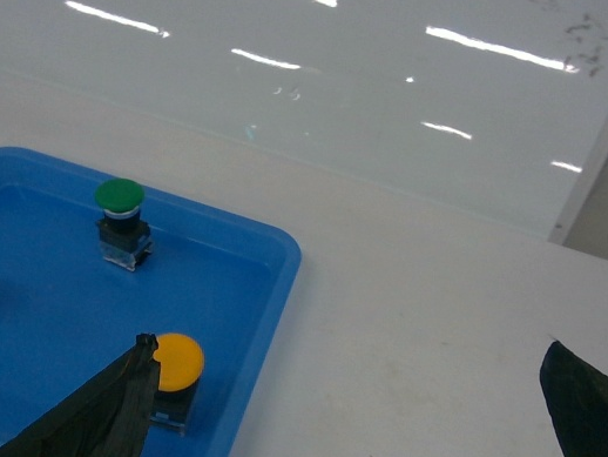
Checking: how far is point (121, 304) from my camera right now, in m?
0.379 m.

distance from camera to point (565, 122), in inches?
21.2 in.

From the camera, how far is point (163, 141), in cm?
56.3 cm.

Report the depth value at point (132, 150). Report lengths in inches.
21.1 in.

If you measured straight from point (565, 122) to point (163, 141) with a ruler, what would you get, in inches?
18.4 in.

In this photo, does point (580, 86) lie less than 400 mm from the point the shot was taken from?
No.

